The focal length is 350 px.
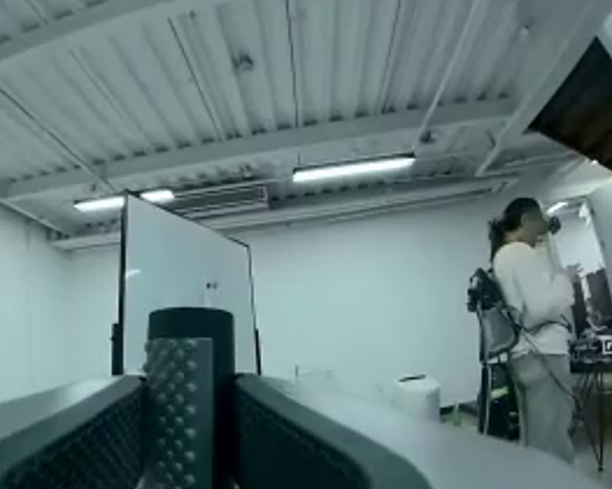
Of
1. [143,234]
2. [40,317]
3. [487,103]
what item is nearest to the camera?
[143,234]

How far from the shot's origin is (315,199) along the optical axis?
14.248 ft

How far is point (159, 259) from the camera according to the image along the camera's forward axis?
141.9cm

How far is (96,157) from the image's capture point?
112.80 inches

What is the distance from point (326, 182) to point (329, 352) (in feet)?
6.380

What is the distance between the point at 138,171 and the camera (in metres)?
2.962

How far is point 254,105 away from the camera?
2.654m

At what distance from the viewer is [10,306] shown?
3056 mm

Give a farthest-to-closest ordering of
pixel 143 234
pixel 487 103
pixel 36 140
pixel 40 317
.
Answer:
pixel 40 317 > pixel 487 103 > pixel 36 140 > pixel 143 234

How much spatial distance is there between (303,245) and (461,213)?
1.984 m

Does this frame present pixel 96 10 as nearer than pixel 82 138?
Yes

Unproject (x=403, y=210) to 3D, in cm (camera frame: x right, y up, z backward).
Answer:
(120.1, 39.8, -442.2)

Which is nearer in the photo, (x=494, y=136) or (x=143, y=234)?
(x=143, y=234)

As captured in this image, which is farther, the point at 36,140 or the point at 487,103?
the point at 487,103

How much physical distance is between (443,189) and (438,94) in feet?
5.882

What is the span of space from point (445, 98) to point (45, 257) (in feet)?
16.139

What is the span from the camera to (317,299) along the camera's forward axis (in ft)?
13.657

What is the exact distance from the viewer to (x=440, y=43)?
233.5 cm

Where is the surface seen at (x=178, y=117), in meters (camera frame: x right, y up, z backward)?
(-1.003, 1.038, -2.595)

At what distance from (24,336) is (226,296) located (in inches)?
126.01

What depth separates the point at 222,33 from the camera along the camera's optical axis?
75.01 inches

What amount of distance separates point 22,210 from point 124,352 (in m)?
3.441

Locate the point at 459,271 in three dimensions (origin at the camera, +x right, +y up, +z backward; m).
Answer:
(1.801, -0.323, -4.217)
